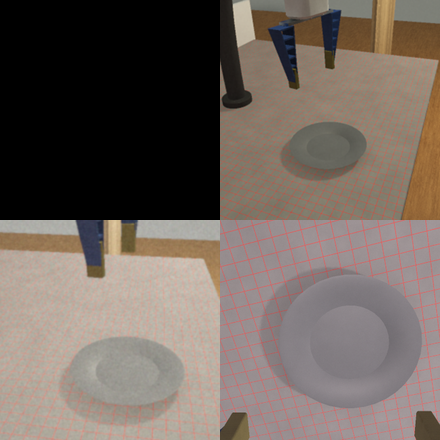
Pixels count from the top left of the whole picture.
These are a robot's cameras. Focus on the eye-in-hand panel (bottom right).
Operator: Nearer to camera: the surface at 320,311, or the surface at 391,410?
A) the surface at 320,311 B) the surface at 391,410
Robot: A
Operator: How far apart are the plate @ 350,341 and the surface at 229,248 in real space, point to point?
A) 18.8 cm B) 9.5 cm
Robot: A
Operator: What's the depth to the surface at 229,248?
A) 49.3 cm B) 32.7 cm
Robot: B
Operator: Distance of the plate @ 350,341 from the lens?
A) 35.8 cm B) 65.4 cm C) 19.6 cm
Robot: A
Operator: distance camera the surface at 284,346
A) 55.2 cm B) 35.1 cm C) 22.3 cm D) 14.2 cm
Robot: B
Operator: Checking: how far is the surface at 316,311 from my camera right now?
A) 66.3 cm B) 34.1 cm
Robot: B
Operator: Tell me the distance from the viewpoint to the surface at 317,360.
A) 36.7 cm B) 96.3 cm C) 59.5 cm D) 22.7 cm
Robot: A
Operator: Quick sanity check: the surface at 224,275 more than 80 cm out from the camera?
A) Yes B) No
Robot: B
